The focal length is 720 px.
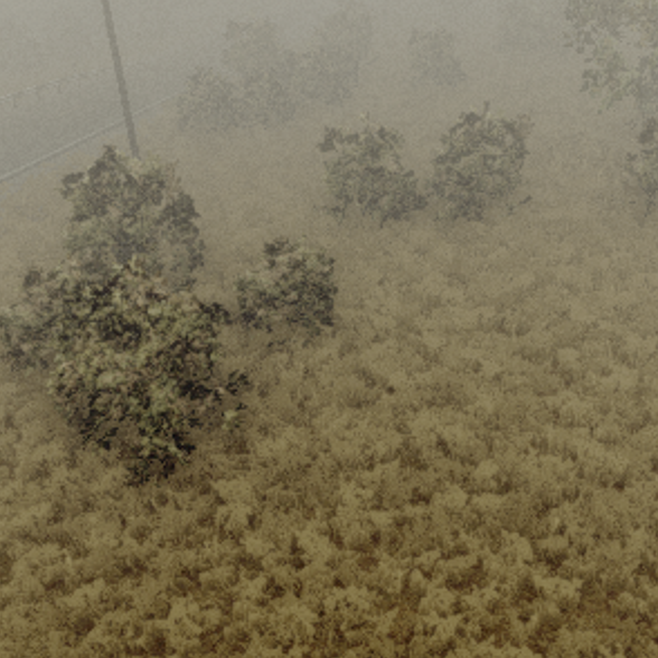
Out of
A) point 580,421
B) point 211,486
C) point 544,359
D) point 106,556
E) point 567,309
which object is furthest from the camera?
point 567,309

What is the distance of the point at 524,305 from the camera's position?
15572 mm

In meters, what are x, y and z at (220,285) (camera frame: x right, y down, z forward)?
(-2.58, -0.95, 17.59)

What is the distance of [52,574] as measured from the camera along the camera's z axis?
405 inches

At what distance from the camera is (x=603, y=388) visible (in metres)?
13.1

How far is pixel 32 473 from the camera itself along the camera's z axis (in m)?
12.4

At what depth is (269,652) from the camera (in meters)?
8.46

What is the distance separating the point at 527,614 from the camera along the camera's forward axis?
29.6 feet

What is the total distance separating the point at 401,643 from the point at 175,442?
16.6ft

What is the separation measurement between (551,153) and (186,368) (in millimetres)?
18351

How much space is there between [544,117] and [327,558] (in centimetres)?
2563

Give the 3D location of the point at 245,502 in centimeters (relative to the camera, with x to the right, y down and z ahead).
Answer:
(-133, 281, 1125)

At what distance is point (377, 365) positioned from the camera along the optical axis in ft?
46.8

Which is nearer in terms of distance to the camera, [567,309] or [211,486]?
[211,486]

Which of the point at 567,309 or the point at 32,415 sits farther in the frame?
the point at 567,309

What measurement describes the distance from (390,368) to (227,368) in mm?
3287

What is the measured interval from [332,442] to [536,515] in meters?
3.54

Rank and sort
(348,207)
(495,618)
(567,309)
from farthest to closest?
(348,207), (567,309), (495,618)

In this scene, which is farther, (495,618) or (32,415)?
(32,415)
